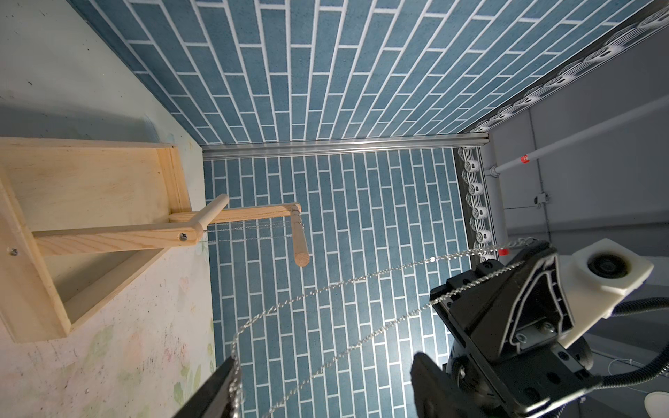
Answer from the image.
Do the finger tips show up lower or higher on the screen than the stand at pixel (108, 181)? lower
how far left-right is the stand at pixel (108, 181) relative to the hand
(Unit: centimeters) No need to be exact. 28 centimetres to the left
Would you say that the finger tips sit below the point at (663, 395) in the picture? no
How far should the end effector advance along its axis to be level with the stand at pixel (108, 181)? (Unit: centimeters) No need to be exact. 23 centimetres
